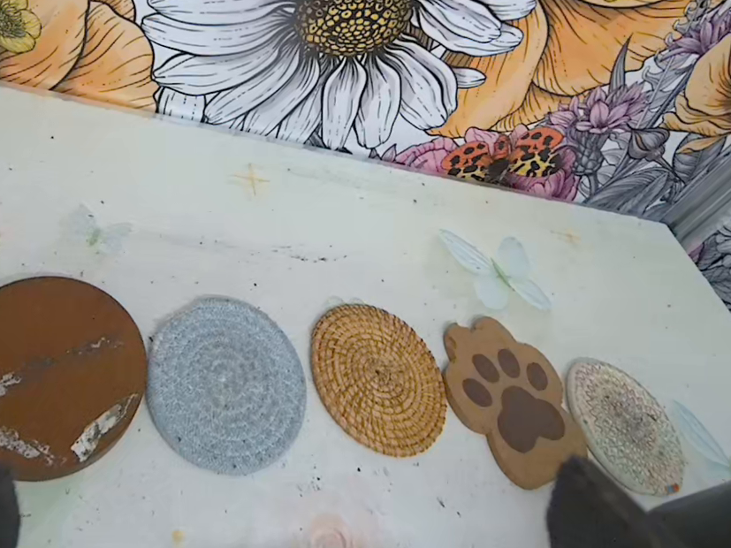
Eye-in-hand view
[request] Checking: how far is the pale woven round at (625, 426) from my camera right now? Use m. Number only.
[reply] 0.545
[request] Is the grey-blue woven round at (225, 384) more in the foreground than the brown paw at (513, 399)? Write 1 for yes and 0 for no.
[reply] 1
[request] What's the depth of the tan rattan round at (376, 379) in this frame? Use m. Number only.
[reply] 0.444
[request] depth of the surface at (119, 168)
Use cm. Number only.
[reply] 44.0
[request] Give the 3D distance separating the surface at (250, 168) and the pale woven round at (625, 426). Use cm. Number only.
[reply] 36.7
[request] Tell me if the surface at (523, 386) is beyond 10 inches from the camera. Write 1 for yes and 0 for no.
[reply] 1
